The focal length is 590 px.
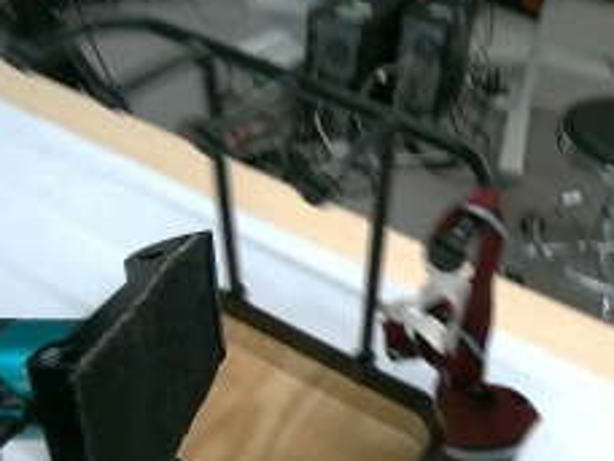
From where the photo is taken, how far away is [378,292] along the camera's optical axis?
28.4 cm

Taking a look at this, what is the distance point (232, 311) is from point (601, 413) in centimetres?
23.4

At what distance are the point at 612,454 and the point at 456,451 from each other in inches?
7.21

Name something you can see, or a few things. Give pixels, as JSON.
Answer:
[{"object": "black wire hanger rail", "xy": [362, 106]}]

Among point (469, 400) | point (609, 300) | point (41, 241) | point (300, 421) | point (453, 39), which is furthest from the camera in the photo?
point (453, 39)

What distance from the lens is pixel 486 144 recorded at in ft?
5.68

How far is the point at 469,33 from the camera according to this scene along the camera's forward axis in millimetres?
1765

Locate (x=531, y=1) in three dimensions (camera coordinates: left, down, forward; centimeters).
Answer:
(-99.4, -101.5, 248.2)

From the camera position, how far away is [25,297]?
1.300ft

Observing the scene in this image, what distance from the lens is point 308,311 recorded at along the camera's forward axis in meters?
0.39

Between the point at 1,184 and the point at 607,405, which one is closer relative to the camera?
the point at 607,405

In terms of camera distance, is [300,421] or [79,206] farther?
[79,206]

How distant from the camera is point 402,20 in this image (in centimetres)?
165.5

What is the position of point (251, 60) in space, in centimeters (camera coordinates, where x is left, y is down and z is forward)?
(2.1, -6.8, 24.3)

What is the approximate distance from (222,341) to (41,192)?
41.8 cm

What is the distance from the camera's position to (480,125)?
181.5 centimetres

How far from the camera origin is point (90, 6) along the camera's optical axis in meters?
2.32

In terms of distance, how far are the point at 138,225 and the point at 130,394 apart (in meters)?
0.39
